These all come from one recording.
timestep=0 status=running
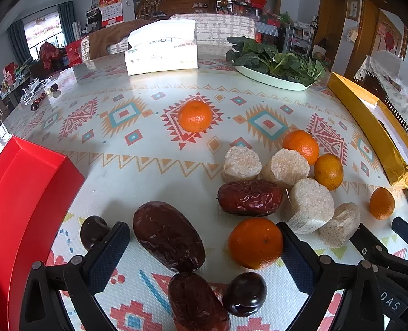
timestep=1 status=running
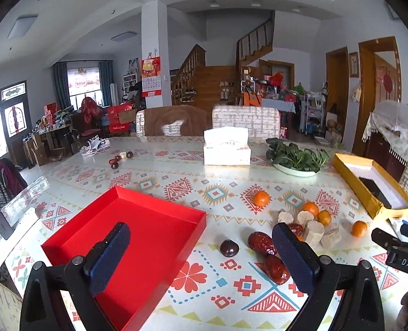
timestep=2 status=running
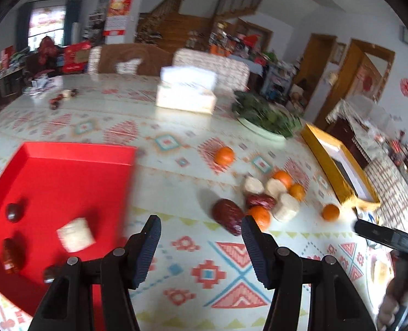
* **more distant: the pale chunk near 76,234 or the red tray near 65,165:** red tray
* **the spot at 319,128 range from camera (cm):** 226.7
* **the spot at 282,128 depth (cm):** 38.6
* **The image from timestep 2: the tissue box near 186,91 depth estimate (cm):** 36.9
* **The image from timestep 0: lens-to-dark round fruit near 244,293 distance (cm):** 6.5
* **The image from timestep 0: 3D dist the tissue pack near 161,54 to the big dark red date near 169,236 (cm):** 30.1
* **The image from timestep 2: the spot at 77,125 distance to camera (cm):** 27.7
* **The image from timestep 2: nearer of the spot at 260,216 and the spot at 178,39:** spot at 260,216
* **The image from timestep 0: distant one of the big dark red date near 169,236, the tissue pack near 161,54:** tissue pack
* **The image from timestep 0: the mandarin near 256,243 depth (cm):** 8.1
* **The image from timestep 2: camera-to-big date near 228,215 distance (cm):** 18.1
